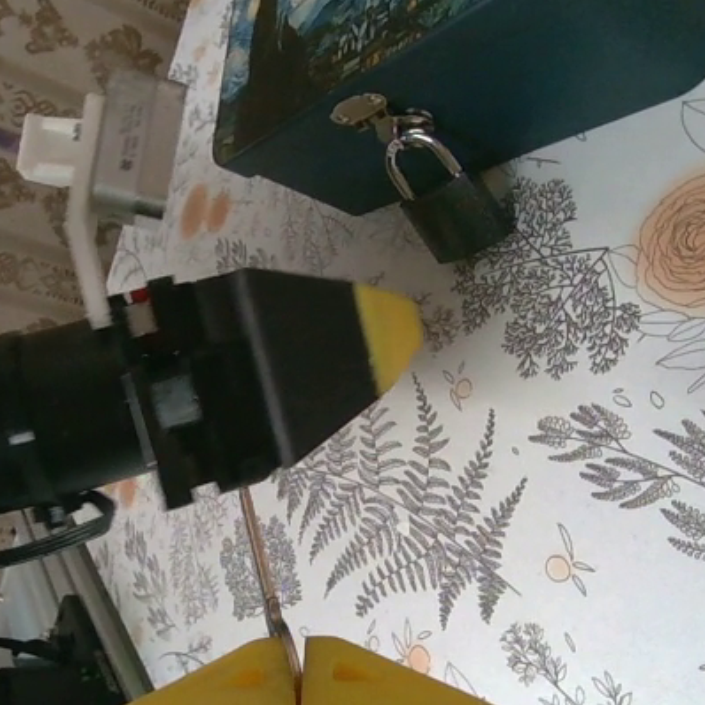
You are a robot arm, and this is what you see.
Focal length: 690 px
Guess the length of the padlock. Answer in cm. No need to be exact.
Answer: About 5 cm.
